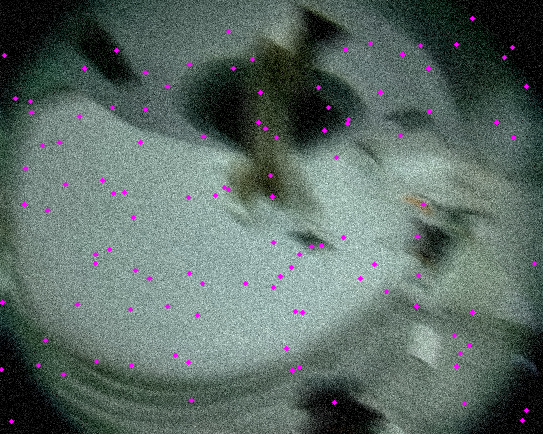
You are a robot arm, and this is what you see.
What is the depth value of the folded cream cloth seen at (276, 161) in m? 0.086 m or so.
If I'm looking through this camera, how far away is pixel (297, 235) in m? I'd estimate 0.785 m.
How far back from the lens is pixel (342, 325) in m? Approximately 1.310 m.
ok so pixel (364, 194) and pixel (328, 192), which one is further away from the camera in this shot Pixel (364, 194).
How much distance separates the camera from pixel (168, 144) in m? It's 0.440 m away.
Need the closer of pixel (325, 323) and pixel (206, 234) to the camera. Pretty sure it's pixel (206, 234).
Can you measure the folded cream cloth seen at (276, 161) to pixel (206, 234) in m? About 0.570 m, straight-line.
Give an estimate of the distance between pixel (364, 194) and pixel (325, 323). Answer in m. approx 1.426 m
